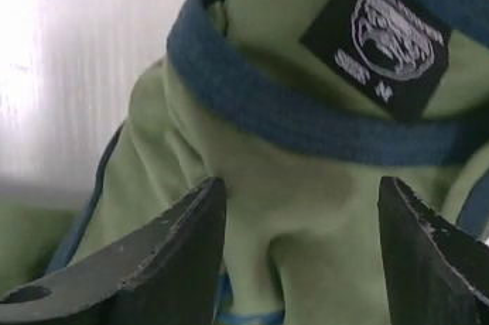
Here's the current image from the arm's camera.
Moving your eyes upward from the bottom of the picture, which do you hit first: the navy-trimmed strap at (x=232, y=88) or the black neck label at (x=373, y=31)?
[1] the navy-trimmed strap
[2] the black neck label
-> 1
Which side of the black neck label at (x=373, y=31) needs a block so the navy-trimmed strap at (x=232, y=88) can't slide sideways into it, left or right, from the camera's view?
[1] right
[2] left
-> 2
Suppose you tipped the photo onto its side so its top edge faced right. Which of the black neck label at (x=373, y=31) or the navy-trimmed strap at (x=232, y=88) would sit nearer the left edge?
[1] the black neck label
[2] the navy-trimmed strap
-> 2
